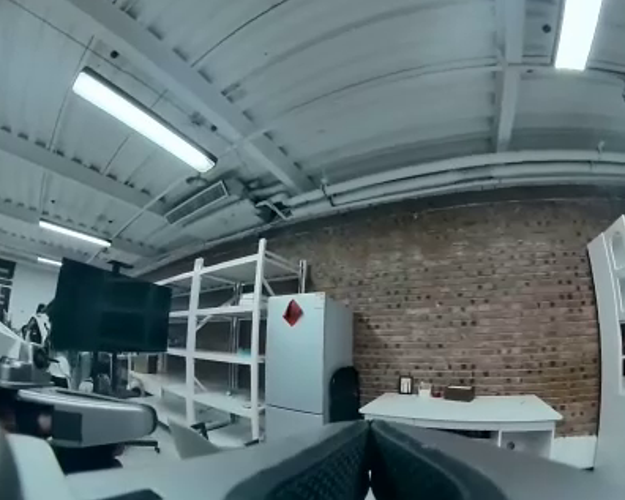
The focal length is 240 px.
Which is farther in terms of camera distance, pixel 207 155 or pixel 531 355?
pixel 207 155

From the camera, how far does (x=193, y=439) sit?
2.861 feet

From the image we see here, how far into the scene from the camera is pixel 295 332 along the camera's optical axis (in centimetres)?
159.5

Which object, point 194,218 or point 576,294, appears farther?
point 194,218

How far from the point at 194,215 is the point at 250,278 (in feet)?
3.717

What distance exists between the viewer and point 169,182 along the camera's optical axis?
272.2 centimetres

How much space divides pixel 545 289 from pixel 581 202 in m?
0.899

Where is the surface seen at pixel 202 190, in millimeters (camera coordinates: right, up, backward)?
(-1187, 668, -2623)

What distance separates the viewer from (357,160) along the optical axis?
2.275 meters

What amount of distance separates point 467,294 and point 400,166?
1385 mm

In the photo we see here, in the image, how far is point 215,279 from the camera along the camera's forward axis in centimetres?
264.9

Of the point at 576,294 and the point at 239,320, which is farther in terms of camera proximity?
the point at 239,320

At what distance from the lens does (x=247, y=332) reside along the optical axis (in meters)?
2.639

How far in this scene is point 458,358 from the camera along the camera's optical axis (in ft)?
4.696

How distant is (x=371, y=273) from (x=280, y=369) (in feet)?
3.700

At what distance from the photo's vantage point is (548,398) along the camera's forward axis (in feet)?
3.081

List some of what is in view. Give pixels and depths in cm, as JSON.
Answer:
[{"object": "desk", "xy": [463, 414], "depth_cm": 93.9}]

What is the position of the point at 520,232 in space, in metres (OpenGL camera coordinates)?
(1.634, 0.230, -1.493)
